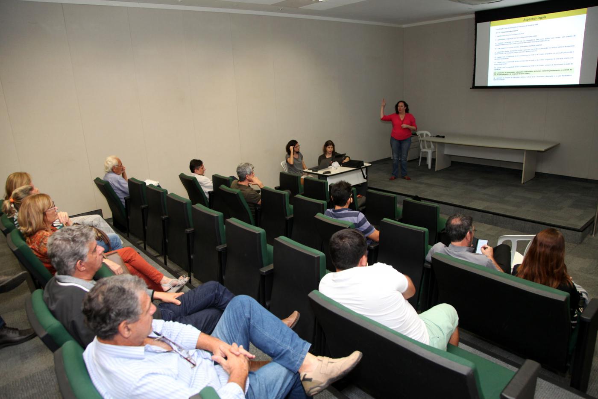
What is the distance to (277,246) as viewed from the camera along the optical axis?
2.63 metres

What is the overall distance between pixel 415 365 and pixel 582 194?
680 cm

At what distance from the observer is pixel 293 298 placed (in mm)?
2582

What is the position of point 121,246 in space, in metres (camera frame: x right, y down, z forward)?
(-1.71, 0.45, 3.68)

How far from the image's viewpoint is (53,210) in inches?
118

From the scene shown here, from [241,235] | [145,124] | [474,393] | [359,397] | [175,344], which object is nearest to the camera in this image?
[474,393]

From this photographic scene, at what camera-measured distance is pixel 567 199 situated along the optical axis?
6.34 metres

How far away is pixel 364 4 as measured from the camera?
22.4 ft

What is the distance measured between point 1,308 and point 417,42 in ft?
31.7

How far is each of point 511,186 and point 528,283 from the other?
19.2ft

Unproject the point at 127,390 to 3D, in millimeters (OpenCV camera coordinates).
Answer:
(-642, 713, 1431)

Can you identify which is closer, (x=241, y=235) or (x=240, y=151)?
(x=241, y=235)

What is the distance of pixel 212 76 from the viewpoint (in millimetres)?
6812

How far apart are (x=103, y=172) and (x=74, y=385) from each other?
5241 mm

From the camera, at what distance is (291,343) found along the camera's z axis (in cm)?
193

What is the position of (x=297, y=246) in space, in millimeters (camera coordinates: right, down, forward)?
(-10, 302, 2465)

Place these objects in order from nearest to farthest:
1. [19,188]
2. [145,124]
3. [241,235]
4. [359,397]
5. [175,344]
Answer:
[175,344] < [359,397] < [241,235] < [19,188] < [145,124]

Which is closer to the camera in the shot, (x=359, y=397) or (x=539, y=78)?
(x=359, y=397)

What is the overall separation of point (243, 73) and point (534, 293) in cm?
634

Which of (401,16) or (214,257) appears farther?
(401,16)

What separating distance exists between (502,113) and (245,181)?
6393 millimetres

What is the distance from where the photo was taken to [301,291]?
2.50 m

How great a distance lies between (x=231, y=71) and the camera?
7.02 metres
